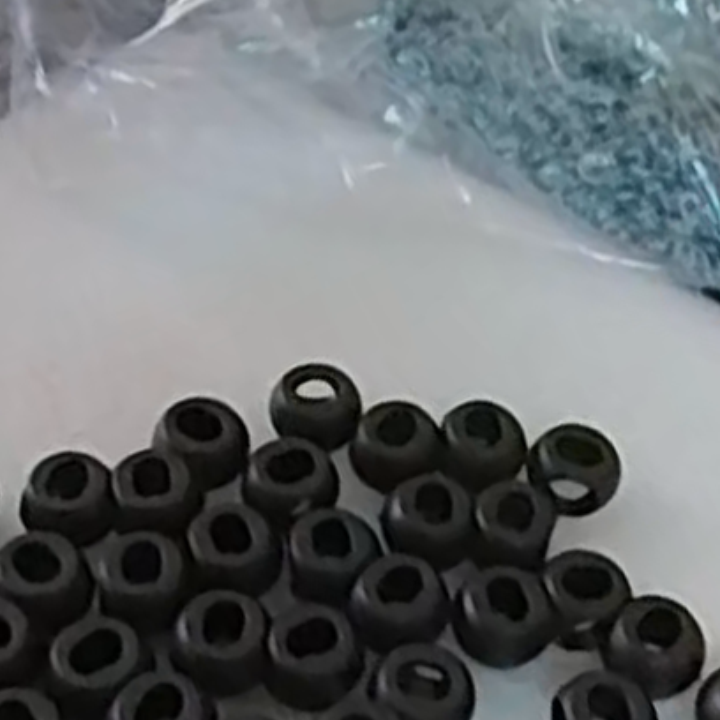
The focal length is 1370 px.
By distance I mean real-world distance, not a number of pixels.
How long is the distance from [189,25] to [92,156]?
36 millimetres

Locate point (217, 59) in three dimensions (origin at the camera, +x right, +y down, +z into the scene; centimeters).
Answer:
(-3.2, -6.8, 31.6)

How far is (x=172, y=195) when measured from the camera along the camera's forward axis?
0.315 metres

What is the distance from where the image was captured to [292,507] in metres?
0.247

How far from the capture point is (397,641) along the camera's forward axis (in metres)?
0.231

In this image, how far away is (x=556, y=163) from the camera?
33.3 centimetres

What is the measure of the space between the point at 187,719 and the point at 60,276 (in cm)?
11.7

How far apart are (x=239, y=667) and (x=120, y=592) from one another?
0.024 meters

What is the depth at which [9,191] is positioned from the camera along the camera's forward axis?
0.313 metres

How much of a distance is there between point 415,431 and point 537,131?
106 millimetres

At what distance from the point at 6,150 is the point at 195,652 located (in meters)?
0.145

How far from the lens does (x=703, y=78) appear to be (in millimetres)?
331

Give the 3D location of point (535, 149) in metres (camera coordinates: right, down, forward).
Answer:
(0.043, -0.051, 0.335)

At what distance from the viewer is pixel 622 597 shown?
0.787 feet

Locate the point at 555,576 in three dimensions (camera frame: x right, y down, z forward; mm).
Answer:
(35, 39, 243)

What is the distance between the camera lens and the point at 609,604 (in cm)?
23.9

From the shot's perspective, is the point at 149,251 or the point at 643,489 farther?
the point at 149,251

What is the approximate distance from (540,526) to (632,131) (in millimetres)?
123

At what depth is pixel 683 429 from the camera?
275mm
